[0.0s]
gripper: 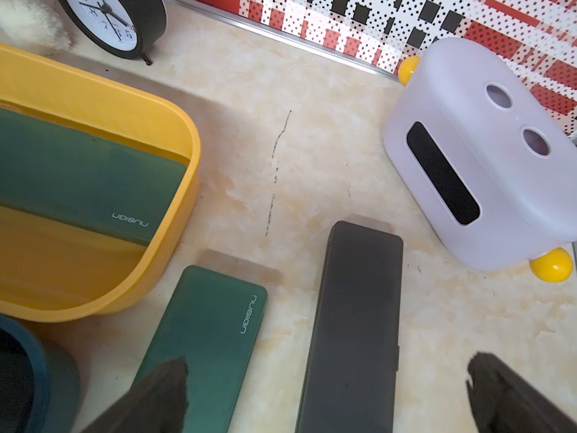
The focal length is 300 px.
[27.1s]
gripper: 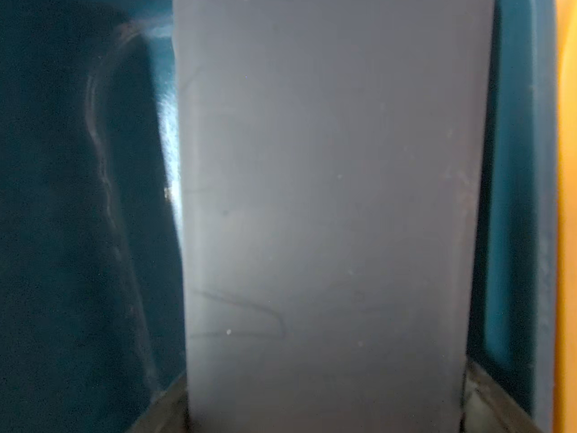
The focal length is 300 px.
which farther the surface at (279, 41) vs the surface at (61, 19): the surface at (61, 19)
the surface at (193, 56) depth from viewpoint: 6.6 centimetres
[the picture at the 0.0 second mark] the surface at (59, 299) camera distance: 25.1 centimetres
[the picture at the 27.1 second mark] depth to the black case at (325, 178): 6.8 centimetres
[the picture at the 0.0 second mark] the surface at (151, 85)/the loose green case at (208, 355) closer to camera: the loose green case at (208, 355)
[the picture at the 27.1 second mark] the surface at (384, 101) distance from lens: 6.4 centimetres
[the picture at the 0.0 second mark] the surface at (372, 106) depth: 37.6 centimetres
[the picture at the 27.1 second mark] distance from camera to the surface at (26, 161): 11.4 centimetres
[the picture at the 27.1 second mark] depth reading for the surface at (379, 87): 6.4 centimetres
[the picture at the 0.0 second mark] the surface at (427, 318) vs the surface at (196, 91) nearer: the surface at (427, 318)
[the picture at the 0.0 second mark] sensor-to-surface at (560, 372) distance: 26.6 centimetres
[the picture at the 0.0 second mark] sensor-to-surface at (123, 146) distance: 28.3 centimetres
